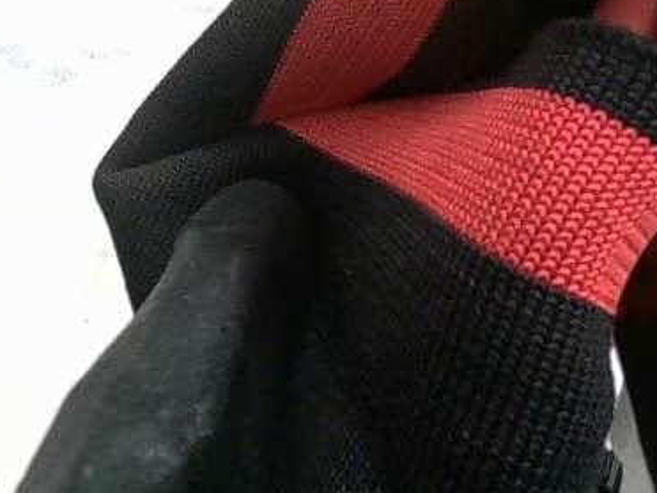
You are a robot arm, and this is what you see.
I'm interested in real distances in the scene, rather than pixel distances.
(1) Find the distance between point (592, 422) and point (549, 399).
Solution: About 0.5 cm, straight-line.
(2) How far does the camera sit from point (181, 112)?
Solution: About 11.3 cm from the camera.
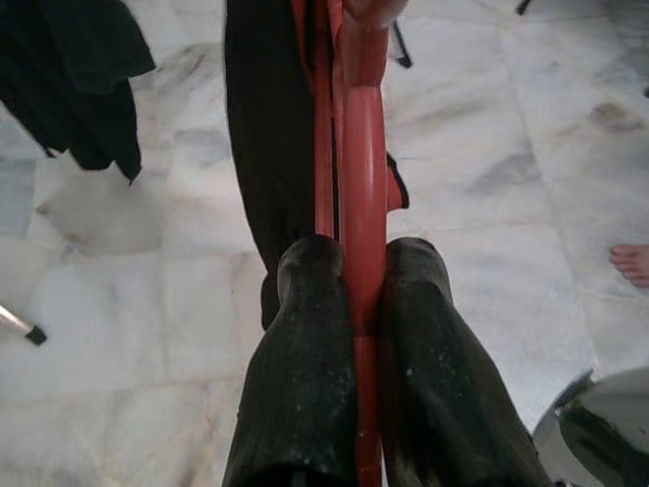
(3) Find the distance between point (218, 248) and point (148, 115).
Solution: About 43.3 cm, straight-line.
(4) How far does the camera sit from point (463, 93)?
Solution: About 100.3 cm from the camera.
